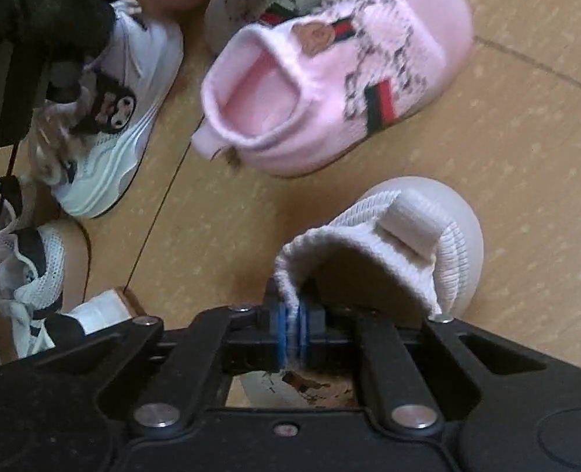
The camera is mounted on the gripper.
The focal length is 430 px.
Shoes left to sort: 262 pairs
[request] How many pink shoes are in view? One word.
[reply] One
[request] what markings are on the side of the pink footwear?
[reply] green and red stripes
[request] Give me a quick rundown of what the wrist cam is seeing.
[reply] Small shoes, mostly white plus some pink, are scattered on a brown tiled surface. A black gripper at the bottom is at the strap of a white shoe, and more footwear sits along the left edge.
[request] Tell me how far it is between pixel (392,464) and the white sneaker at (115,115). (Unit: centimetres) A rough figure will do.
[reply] approx. 27 centimeters
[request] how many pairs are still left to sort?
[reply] 262 pairs
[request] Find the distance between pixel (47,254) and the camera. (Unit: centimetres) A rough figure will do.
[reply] approx. 29 centimeters
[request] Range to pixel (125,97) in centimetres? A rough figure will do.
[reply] approx. 26 centimeters
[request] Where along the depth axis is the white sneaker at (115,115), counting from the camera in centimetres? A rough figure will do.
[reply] approx. 26 centimeters
